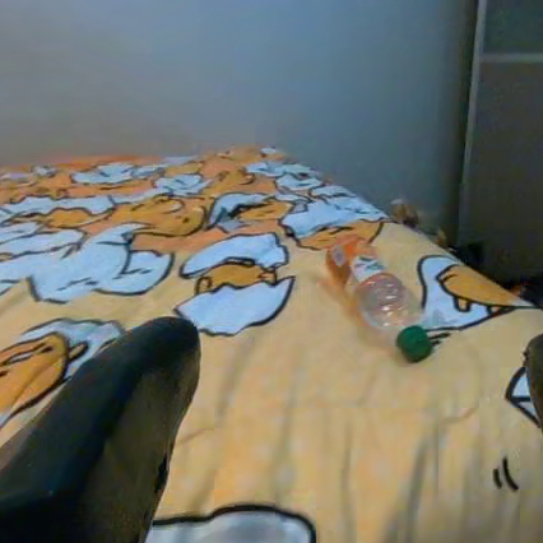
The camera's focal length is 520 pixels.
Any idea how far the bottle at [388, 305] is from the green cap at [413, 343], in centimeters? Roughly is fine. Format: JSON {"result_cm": 6}
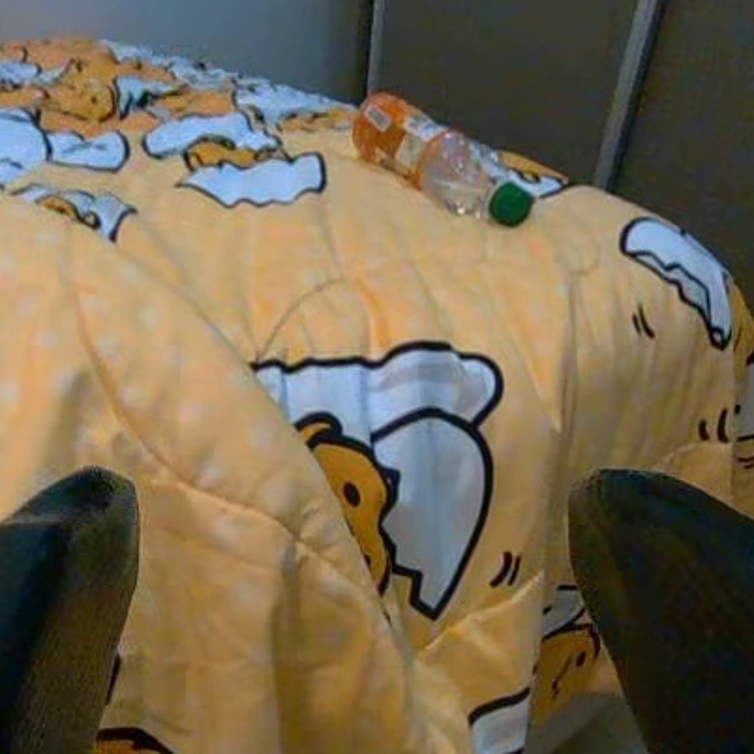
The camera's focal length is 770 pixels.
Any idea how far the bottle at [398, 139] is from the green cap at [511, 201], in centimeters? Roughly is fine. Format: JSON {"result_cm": 12}
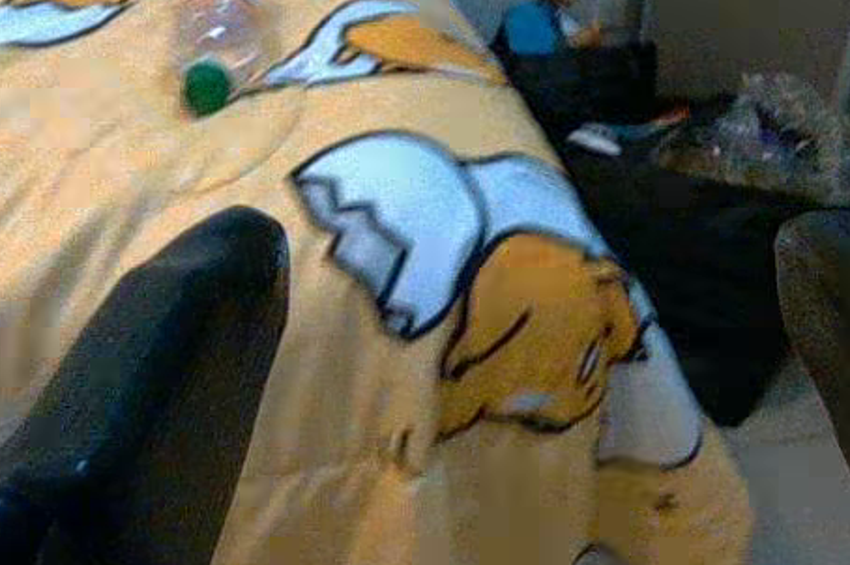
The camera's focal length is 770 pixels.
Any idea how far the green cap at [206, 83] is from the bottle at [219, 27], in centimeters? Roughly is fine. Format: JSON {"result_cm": 7}
